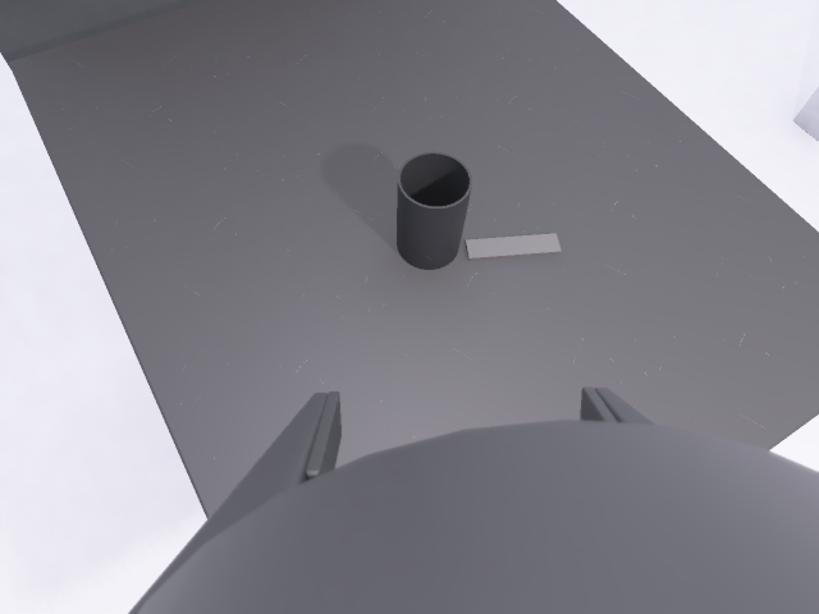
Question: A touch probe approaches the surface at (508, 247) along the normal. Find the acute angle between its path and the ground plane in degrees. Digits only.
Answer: 90

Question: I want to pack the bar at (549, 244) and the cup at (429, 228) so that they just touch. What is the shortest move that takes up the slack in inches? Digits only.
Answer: 0.2

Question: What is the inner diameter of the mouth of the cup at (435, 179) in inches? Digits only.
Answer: 2.1

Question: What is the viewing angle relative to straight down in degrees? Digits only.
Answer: 30

